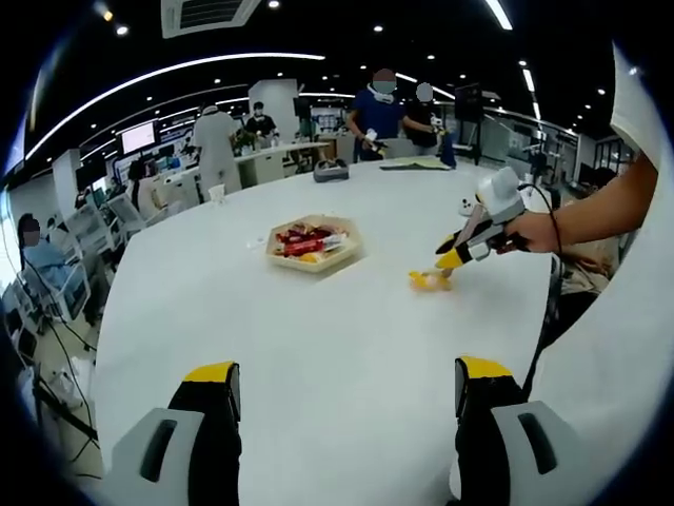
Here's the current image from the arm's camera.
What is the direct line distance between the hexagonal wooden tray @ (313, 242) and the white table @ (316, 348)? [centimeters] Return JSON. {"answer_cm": 23.3}
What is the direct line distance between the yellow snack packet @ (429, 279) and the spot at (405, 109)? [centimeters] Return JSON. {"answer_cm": 178.2}
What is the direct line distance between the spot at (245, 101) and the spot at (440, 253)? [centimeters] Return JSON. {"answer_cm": 654.6}
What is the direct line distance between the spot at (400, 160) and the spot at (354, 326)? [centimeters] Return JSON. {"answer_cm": 142.8}
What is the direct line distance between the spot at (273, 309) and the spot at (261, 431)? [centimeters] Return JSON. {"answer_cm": 19.5}
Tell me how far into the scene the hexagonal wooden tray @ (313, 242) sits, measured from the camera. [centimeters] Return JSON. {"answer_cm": 45.3}
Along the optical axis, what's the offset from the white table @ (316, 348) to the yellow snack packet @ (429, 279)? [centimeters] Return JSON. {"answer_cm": 8.3}
